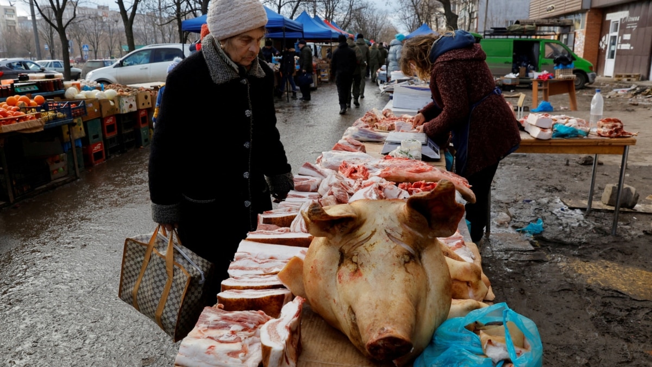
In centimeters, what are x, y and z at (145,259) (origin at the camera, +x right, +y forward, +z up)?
(-87, 232, -36)

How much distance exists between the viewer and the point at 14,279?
438 centimetres

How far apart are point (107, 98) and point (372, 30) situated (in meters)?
70.6

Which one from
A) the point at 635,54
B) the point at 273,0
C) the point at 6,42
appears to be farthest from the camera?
the point at 6,42

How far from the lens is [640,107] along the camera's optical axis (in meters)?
14.6

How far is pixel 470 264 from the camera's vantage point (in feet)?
5.89

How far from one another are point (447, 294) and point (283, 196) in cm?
170

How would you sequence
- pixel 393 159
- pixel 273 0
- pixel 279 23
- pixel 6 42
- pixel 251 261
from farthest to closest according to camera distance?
pixel 6 42 > pixel 273 0 > pixel 279 23 > pixel 393 159 > pixel 251 261

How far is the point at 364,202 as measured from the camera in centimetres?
162

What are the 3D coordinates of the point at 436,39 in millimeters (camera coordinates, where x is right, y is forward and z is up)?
(926, 4059, 1211)

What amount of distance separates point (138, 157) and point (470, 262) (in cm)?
853

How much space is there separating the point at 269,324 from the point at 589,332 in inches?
116

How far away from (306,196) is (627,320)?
8.81 ft

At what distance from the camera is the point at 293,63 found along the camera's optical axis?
1812 cm

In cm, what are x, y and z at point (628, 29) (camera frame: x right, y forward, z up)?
(1421, 2267, 725)

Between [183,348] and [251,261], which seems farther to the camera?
[251,261]

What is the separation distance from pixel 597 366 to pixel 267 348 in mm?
2681

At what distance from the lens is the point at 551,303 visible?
3.92m

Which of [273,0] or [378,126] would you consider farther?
[273,0]

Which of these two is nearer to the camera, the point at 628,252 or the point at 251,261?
the point at 251,261

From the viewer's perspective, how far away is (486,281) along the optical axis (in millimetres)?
1938

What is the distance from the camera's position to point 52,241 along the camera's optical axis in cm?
530

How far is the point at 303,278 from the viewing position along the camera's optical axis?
166 cm
